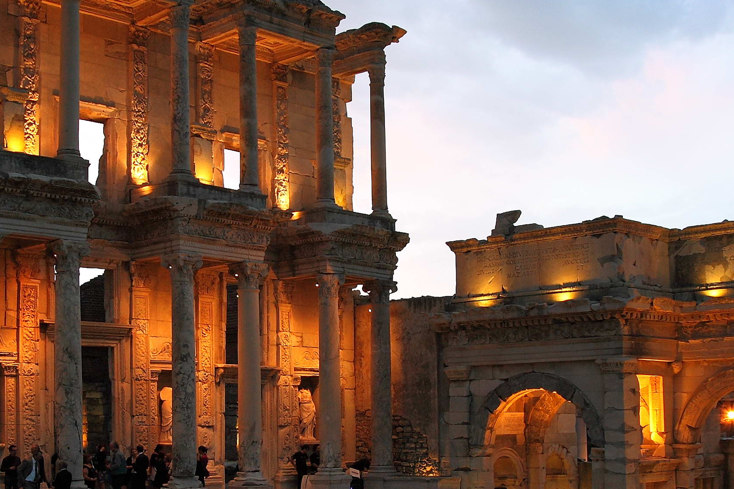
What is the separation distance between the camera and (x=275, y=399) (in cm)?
2743

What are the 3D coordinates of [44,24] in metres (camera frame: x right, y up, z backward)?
(-7.11, 4.85, -24.42)

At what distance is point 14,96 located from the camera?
2352 centimetres

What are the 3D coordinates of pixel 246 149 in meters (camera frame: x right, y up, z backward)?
(-2.77, 2.18, -25.46)

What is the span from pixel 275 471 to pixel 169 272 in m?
5.74

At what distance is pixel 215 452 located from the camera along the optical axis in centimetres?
2546

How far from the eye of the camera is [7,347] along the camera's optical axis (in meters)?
22.9

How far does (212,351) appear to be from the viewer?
26.3 metres

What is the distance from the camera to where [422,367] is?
2951 centimetres

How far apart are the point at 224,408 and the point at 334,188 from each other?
20.2ft

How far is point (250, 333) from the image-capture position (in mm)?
24754

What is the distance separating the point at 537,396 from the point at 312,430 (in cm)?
583

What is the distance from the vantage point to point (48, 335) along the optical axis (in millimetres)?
23583

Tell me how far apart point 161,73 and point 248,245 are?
492 cm

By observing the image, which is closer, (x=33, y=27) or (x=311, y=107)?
(x=33, y=27)

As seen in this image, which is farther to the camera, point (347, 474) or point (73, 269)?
point (347, 474)

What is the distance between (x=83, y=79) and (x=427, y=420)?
40.3 feet

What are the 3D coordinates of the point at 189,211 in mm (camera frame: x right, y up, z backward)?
(-3811, 703, -23571)

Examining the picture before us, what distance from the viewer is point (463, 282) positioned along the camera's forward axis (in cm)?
2643

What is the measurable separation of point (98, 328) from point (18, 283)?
81.1 inches

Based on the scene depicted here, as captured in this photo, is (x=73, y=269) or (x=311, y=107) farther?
(x=311, y=107)
